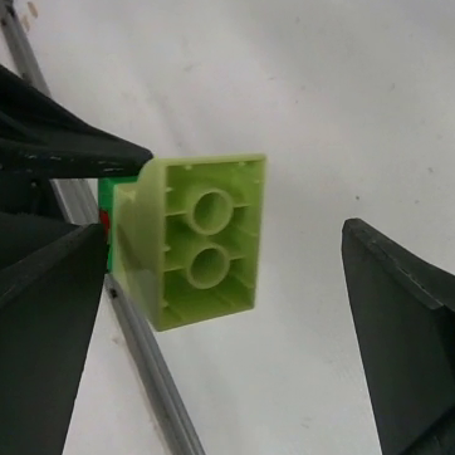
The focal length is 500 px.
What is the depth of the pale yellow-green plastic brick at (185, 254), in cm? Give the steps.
Physical size ≈ 4.7 cm
Edges: (182, 159), (188, 324)
Size in the image = √((188 - 182)² + (324 - 159)²) = 165 px
Distance from the camera = focal length · physical size / size in the image = 500 · 4.7 / 165 = 14.2 cm
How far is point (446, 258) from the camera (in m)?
0.286
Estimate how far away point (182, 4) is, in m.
0.430
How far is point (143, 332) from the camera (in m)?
0.427
